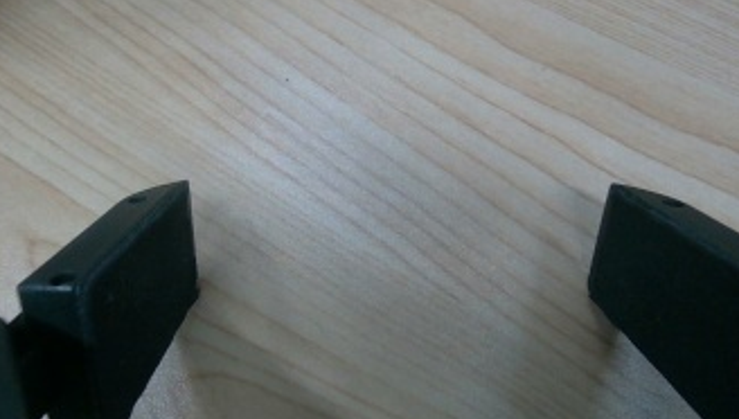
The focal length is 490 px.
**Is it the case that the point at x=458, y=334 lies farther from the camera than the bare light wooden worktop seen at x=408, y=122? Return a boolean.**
False

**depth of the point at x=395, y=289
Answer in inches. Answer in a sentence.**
The distance between the lens and the point at x=395, y=289 is 4.0 in.

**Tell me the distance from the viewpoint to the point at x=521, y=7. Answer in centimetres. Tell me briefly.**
The depth of the point at x=521, y=7 is 13.7 cm.

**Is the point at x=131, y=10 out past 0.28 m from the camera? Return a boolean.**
False

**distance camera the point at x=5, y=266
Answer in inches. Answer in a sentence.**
The camera sees the point at x=5, y=266 at a depth of 3.9 in.

